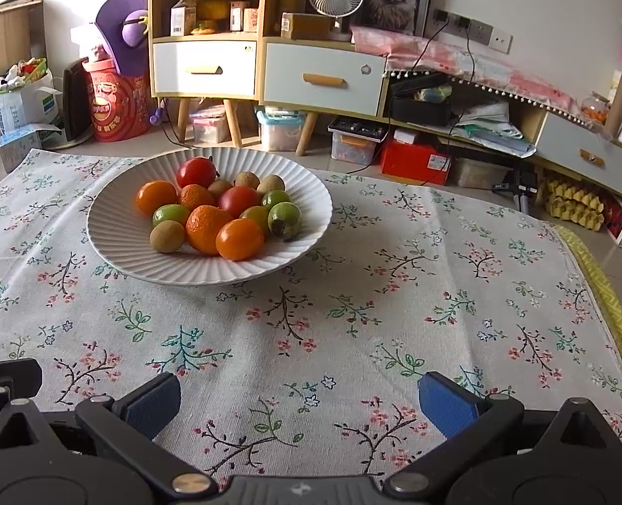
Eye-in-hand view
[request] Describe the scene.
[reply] A plate of red, orange, green and brown fruit sits on a table covered with a floral cloth. Behind it are low wooden cabinets with pale drawers, with boxes and containers stored underneath. A gripper with two blue-padded jaws shows at the bottom of the view.
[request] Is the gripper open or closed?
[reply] The gripper is open, with its two jaws wide apart.
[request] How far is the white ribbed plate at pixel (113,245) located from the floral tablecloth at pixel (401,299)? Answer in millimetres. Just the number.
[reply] 225
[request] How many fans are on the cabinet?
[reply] There is one fan on the cabinet.
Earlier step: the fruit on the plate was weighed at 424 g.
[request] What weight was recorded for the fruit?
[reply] 424 g
